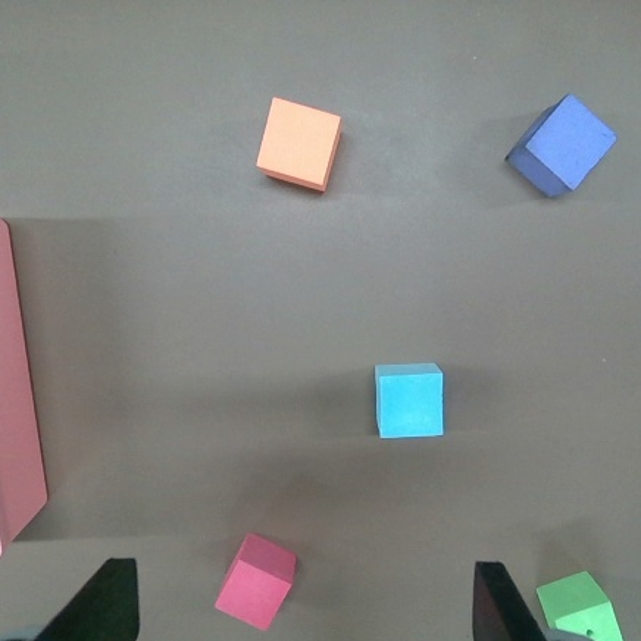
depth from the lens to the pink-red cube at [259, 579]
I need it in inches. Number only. 22.0
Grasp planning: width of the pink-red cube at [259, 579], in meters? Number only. 0.063
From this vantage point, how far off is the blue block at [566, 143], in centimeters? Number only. 49.0
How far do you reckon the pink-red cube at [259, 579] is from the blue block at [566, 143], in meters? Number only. 0.495
